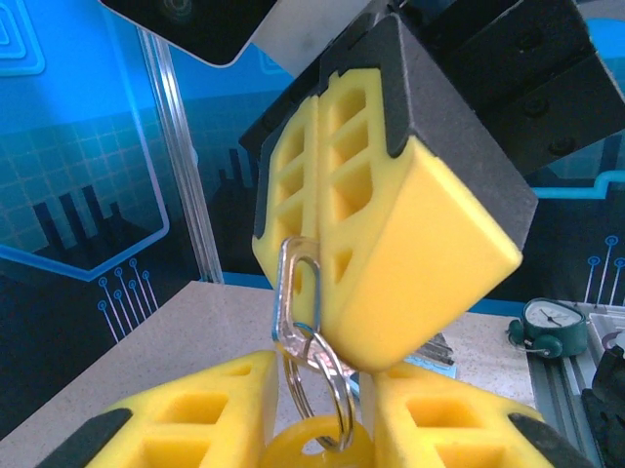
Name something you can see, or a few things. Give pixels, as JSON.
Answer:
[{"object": "yellow tag", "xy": [312, 459]}, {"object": "keyring", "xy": [337, 394]}]

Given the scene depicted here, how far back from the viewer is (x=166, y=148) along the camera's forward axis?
0.813 meters

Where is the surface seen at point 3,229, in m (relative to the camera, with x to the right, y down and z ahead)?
(-0.440, -0.006, 0.536)

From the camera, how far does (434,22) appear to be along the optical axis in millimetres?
99

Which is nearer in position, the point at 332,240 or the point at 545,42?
the point at 332,240

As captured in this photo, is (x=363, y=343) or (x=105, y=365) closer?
(x=363, y=343)

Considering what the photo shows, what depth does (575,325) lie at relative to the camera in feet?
1.801

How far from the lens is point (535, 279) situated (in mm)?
679

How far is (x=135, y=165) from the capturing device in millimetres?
742

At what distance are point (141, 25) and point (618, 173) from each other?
693mm

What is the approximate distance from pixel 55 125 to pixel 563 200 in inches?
32.44

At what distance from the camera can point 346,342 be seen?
2.55 inches

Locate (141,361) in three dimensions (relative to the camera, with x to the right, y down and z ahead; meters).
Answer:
(-0.301, 0.225, 0.664)

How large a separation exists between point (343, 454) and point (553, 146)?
9.7 centimetres

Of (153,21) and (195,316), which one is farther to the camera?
(195,316)

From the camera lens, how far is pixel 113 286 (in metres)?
0.710

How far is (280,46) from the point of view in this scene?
0.428 ft

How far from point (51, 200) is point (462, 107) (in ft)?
2.226
